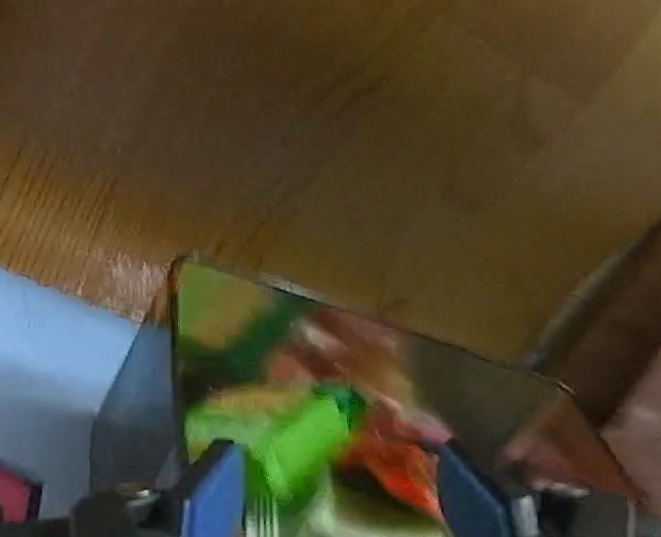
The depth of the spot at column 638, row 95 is 33 cm.
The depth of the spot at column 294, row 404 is 23 cm.
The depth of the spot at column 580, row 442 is 31 cm.
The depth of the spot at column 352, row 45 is 31 cm.
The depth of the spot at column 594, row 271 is 41 cm.
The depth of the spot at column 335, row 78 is 32 cm.
